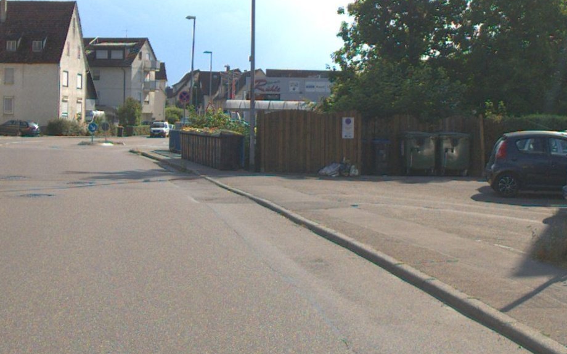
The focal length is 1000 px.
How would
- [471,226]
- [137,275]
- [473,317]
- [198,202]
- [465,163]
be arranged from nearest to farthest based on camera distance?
[473,317] → [137,275] → [471,226] → [198,202] → [465,163]

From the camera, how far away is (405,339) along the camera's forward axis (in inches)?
302

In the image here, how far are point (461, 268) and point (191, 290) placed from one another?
294 centimetres

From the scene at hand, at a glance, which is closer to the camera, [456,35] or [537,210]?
[537,210]

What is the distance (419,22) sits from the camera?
137 feet

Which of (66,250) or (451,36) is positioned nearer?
(66,250)

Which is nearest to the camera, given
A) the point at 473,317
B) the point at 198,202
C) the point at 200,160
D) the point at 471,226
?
the point at 473,317

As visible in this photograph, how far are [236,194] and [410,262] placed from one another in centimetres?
1110

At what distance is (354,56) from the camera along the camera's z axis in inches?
1739

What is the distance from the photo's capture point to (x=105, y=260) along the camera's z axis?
1151 centimetres

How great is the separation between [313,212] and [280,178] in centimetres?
904

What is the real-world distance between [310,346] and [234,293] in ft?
7.28

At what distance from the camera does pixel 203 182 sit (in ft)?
83.6

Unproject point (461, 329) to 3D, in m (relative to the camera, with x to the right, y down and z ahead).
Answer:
(1.42, 1.15, 8.07)

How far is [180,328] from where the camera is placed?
7.94 metres

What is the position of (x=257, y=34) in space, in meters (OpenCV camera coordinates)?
(-0.75, -4.01, 29.26)

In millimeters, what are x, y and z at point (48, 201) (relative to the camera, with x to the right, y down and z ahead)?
(-4588, 449, 19378)

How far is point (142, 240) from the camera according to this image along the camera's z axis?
13.3m

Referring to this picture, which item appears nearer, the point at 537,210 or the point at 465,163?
the point at 537,210

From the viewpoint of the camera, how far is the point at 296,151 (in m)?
29.7

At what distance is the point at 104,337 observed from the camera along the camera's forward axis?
755 cm

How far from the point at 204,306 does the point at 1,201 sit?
11.6 meters

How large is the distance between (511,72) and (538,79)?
1035mm
